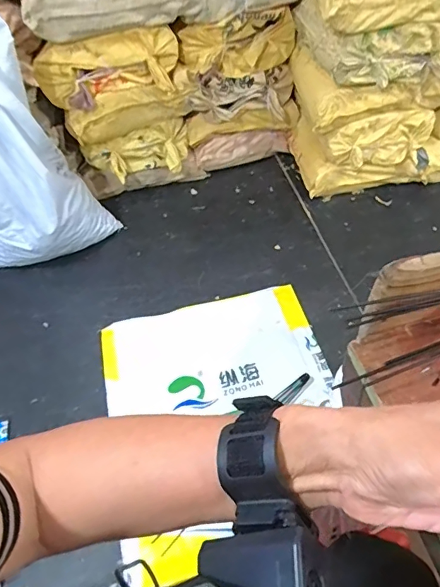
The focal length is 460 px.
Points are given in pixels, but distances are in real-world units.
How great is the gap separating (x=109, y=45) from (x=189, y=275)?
705 mm

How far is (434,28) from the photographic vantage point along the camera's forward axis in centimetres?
121.1

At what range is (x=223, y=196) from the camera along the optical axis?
1774 millimetres

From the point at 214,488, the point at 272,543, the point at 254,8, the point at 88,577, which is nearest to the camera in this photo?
the point at 272,543

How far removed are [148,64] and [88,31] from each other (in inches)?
7.03

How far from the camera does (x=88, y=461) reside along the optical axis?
0.284m

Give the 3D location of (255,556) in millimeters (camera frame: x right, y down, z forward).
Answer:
(18, 125, 221)

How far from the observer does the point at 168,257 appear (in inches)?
62.47

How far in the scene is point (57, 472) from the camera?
286 millimetres

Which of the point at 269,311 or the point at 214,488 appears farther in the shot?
the point at 269,311

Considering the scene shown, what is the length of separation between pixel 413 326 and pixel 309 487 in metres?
0.243

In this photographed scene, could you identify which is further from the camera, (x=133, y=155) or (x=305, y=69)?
(x=133, y=155)

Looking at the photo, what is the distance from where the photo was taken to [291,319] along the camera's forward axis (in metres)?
1.357

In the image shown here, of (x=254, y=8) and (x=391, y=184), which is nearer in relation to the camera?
(x=254, y=8)

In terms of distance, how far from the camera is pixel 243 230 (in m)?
1.649

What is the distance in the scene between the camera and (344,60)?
4.186 ft

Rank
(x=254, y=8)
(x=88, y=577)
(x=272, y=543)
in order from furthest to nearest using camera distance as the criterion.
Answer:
(x=254, y=8) > (x=88, y=577) > (x=272, y=543)

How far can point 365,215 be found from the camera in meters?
1.624

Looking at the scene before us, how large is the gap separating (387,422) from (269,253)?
54.03 inches

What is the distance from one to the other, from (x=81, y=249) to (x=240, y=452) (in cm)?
148.8

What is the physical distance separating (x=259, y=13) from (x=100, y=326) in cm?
104.3

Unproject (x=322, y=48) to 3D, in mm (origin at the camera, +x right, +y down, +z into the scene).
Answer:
(299, -709, 1311)

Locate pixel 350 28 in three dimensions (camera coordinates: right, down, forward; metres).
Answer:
(0.346, -0.696, 1.182)
